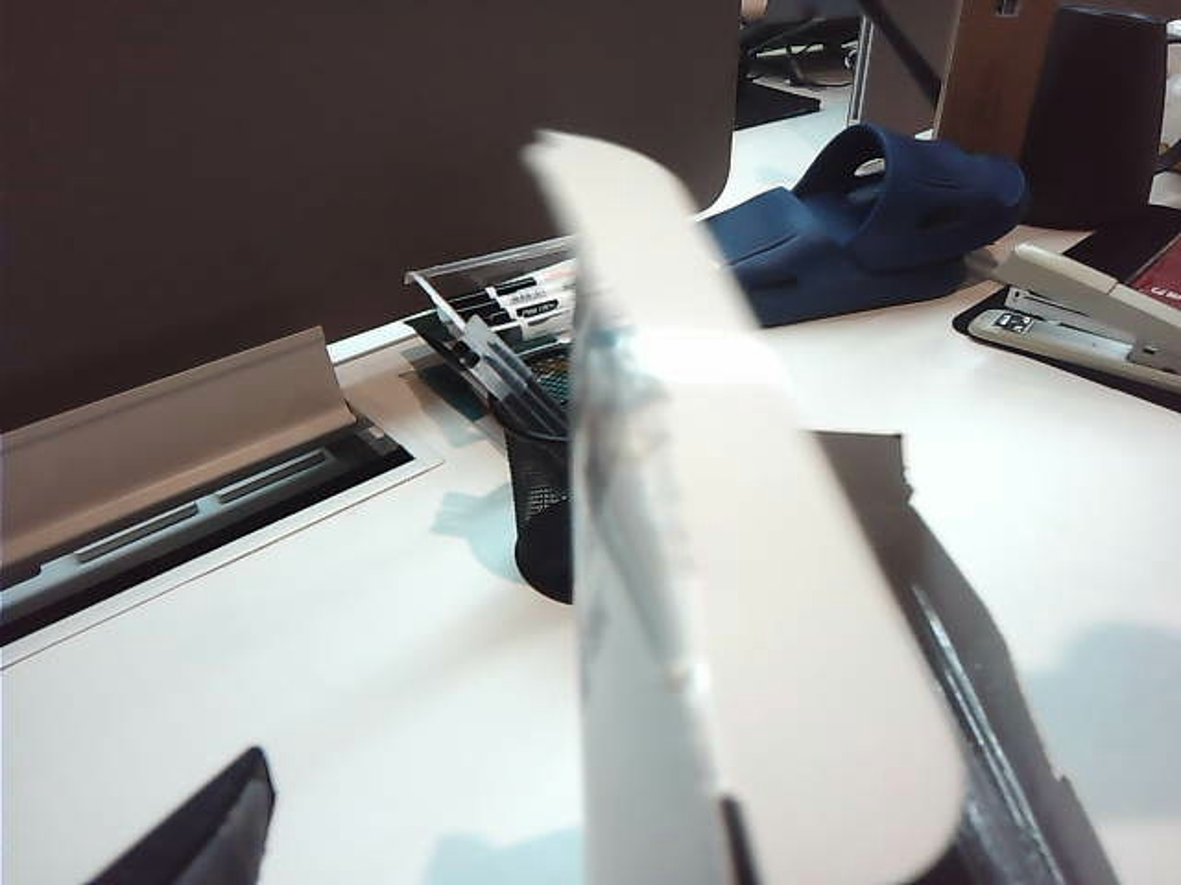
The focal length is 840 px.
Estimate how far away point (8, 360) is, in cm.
46.1
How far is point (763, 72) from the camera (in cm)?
131.4
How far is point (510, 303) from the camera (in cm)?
52.0
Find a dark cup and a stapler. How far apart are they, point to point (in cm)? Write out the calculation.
Dark cup: pixel (1093, 133), depth ≈ 73.2 cm
Stapler: pixel (1067, 312), depth ≈ 57.2 cm
Offset across the image ≈ 21.2 cm
Depth offset = 73.2 − 57.2 = 16.0 cm
Total distance = √(offset across the image² + depth offset²) = √(21.2² + 16.0²) = 26.6 cm
